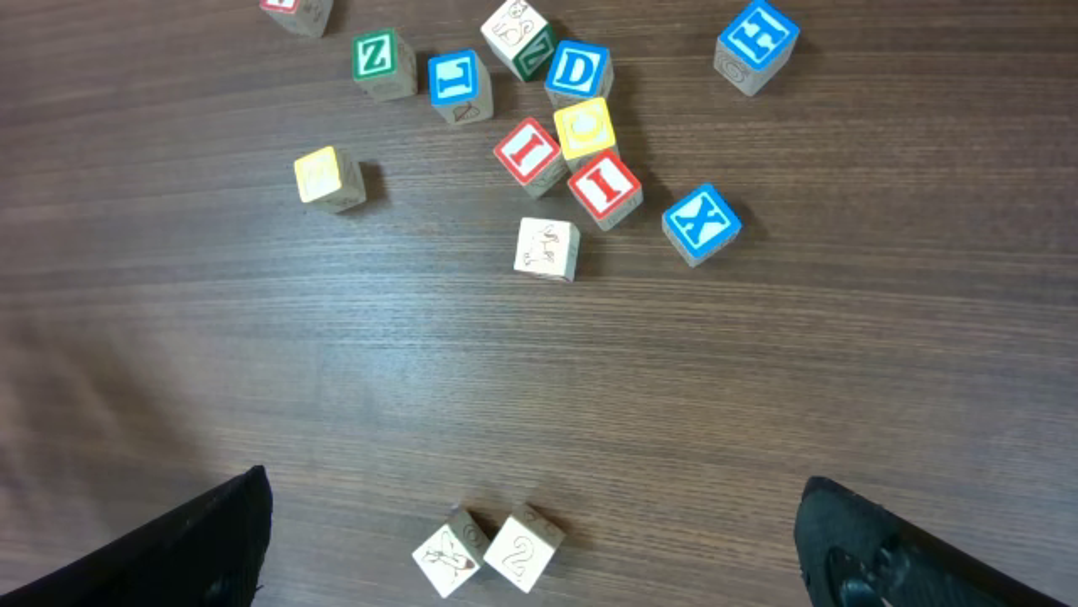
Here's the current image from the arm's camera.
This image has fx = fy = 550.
<question>With left and right reversed by mistake, which of the cream wooden letter cube at (529, 538) or the blue-faced cube at (701, 225) would be picked as 'the one on the left'?
Options: the cream wooden letter cube | the blue-faced cube</question>
<answer>the blue-faced cube</answer>
<question>Scanning the photo from top to bottom, do you reach the blue-faced cube at (701, 225) after the airplane cube at (462, 93)?
Options: yes | no</question>
<answer>yes</answer>
<question>If a robot that mixes up left and right were told to grab the one on the left in this view, which of the blue-lettered cube at (753, 49) or the cream wooden letter cube at (529, 538) would it grab?
Options: the blue-lettered cube | the cream wooden letter cube</question>
<answer>the blue-lettered cube</answer>
<question>From this camera angle, which side of the blue-lettered cube at (753, 49) should you avoid searching to find the airplane cube at (462, 93): left or right?
Options: right | left</question>
<answer>right</answer>
<question>Which of the airplane cube at (462, 93) or the blue-faced cube at (701, 225) would a right-to-left scan of the image pass over second?
Options: the airplane cube | the blue-faced cube</question>
<answer>the airplane cube</answer>
